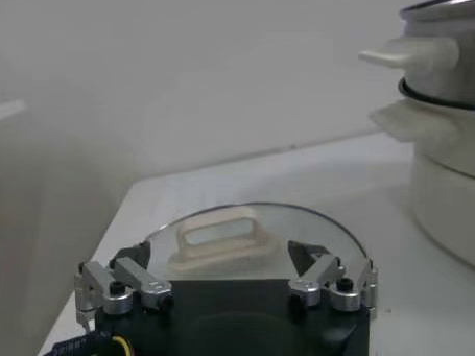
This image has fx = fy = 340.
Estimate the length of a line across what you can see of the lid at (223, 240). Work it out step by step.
True size: about 24.9 cm
Edges: (149, 242), (355, 239)
Size in pixels = sqrt((355 - 149)^2 + (242 - 239)^2) = 206 px
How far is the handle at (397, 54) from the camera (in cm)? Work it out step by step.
True size: about 8.0 cm
Edges: (359, 53), (458, 56)
Size in pixels = sqrt((458 - 359)^2 + (56 - 53)^2) = 99 px
Depth = focal length * true size / size in pixels = 340 * 8.0 / 99 = 27.5 cm
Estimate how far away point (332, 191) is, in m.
0.48
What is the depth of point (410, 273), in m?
0.31
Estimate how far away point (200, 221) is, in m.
0.34
